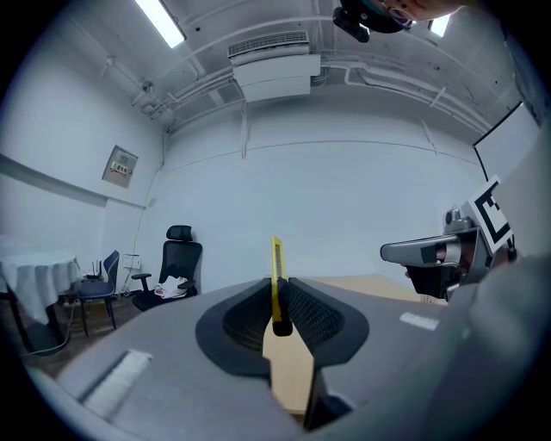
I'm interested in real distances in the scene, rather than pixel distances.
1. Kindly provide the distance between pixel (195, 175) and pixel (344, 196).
About 1.77 m apart.
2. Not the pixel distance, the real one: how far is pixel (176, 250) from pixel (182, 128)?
I get 2.09 m.
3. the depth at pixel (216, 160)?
Roughly 1.46 m from the viewpoint.
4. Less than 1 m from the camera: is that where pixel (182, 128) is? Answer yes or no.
No
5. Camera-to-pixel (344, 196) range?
I'd estimate 1.09 m.
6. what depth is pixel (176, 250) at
1.23 m from the camera.
